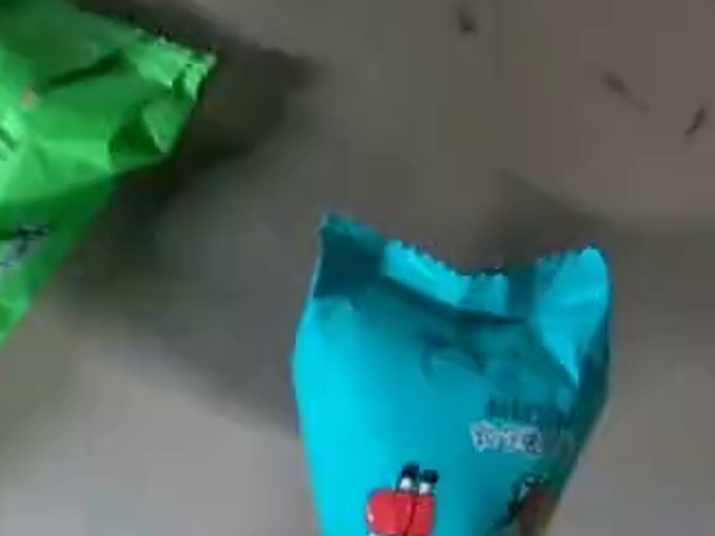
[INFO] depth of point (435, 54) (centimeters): 18.7
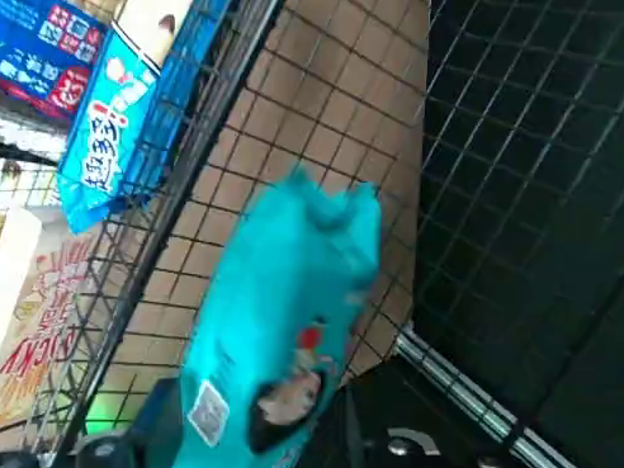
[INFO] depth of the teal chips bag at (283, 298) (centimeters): 13.2
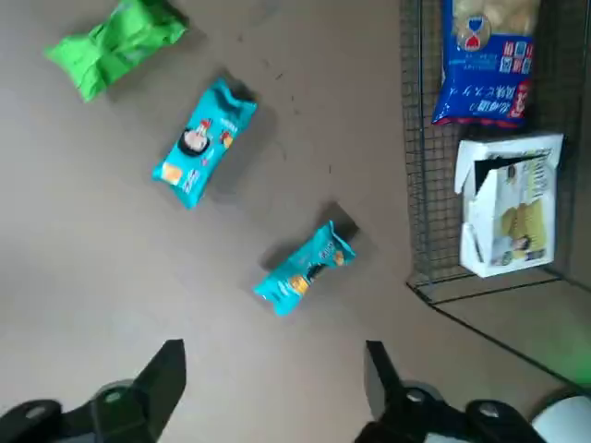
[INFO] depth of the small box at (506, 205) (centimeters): 39.1
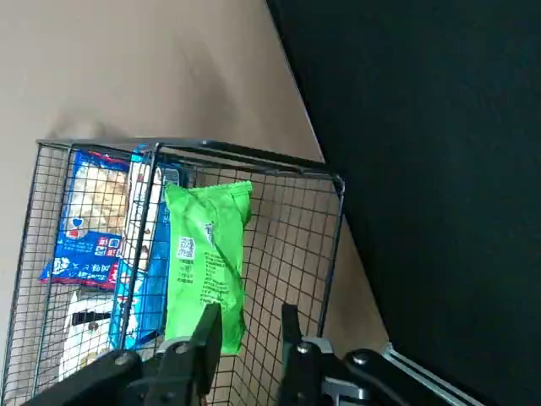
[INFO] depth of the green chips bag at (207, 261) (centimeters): 17.5
